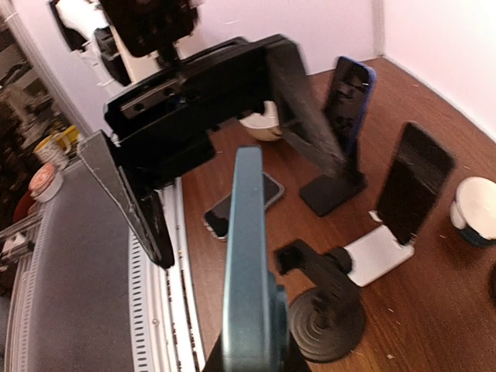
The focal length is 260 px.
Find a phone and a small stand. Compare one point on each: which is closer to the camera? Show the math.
Phone: pixel (353, 80), depth ~ 31.3 cm
Small stand: pixel (326, 193), depth ~ 45.2 cm
Comparison: 31.3 < 45.2
Answer: phone
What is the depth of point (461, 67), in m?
0.466
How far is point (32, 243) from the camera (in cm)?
56.6
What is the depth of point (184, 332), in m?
0.356
